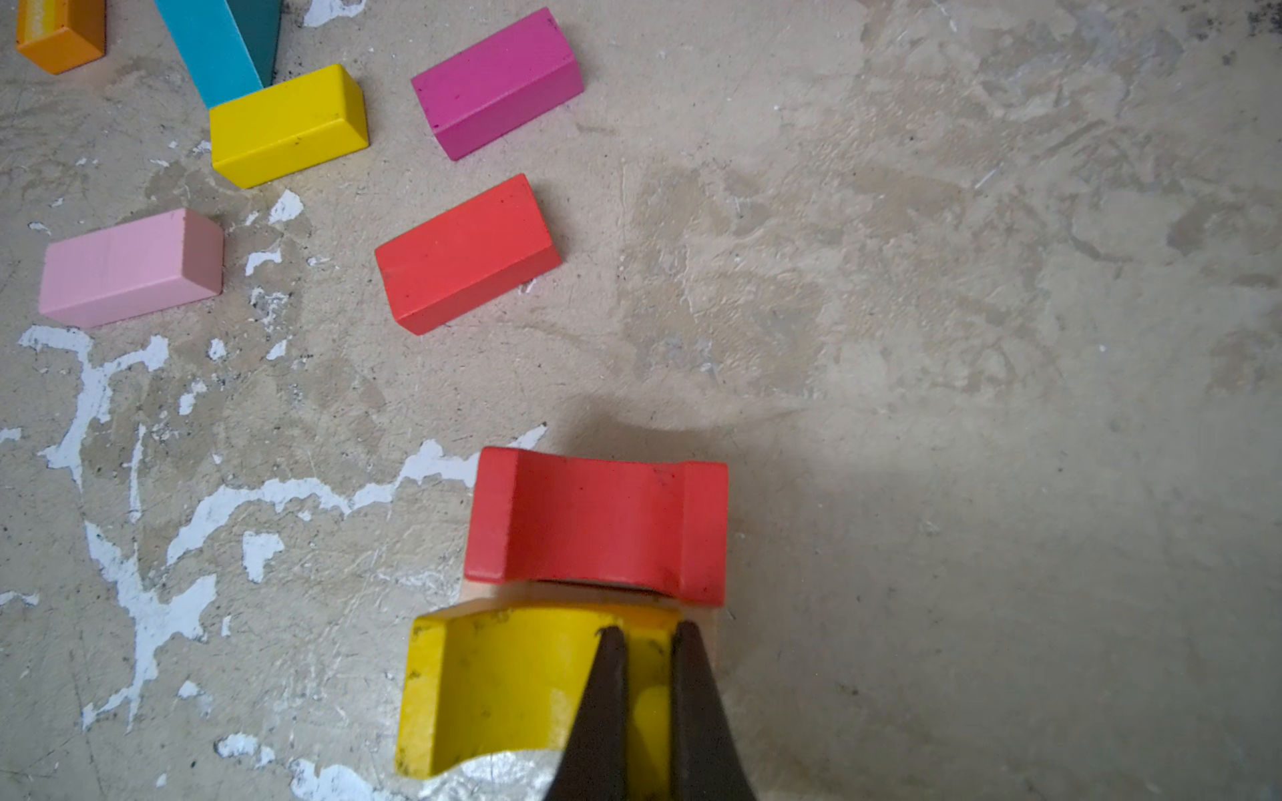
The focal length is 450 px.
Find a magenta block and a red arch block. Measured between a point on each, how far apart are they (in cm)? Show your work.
Magenta block: pixel (495, 83), depth ≈ 17.3 cm
Red arch block: pixel (596, 520), depth ≈ 11.6 cm
Difference across the image ≈ 14.8 cm
Depth difference = 17.3 − 11.6 = 5.7 cm
Distance = √(difference across the image² + depth difference²) = √(14.8² + 5.7²) = 15.9 cm
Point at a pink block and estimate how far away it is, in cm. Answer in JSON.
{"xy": [128, 267], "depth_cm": 17.1}
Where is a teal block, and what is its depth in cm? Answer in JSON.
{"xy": [223, 49], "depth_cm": 19.1}
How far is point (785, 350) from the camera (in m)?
0.15
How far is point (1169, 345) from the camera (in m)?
0.14
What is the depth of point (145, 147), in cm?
20.4
